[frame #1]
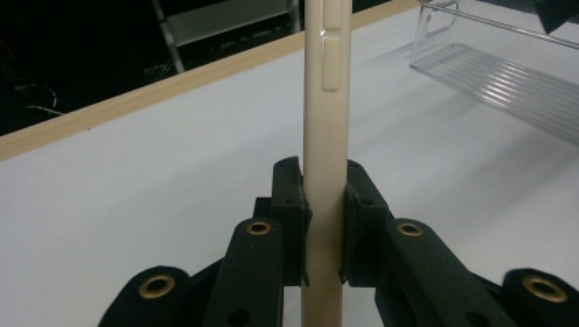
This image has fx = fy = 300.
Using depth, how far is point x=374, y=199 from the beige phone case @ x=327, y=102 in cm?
3.0
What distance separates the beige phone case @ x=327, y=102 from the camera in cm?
8.3
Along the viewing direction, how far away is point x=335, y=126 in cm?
8.4
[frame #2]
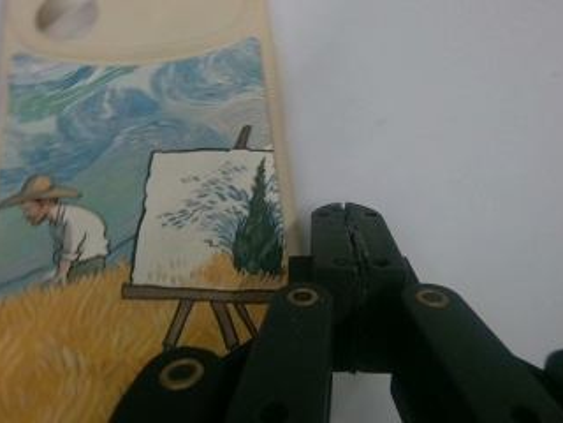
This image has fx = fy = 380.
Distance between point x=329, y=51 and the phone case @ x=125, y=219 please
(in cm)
9.2
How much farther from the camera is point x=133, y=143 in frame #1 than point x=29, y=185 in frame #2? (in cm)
18.0
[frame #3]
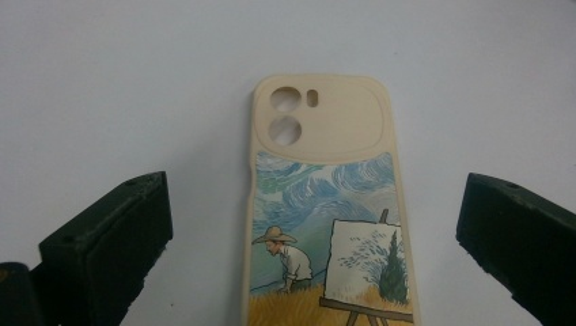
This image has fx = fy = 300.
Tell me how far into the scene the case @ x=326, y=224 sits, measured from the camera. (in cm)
15.2
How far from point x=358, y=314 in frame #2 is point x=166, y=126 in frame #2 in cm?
8.9
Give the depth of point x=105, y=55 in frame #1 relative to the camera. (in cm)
112.9
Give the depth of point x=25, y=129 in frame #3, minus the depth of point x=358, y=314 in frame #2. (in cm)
10.1
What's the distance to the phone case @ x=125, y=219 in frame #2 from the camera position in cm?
11.8
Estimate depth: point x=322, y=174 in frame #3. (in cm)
16.2
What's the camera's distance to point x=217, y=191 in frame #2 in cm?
12.2
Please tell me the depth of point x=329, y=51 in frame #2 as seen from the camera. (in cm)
14.1
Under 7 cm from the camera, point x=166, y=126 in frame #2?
no
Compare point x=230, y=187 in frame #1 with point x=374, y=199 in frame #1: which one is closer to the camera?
point x=374, y=199 in frame #1
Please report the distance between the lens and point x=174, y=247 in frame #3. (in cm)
15.4
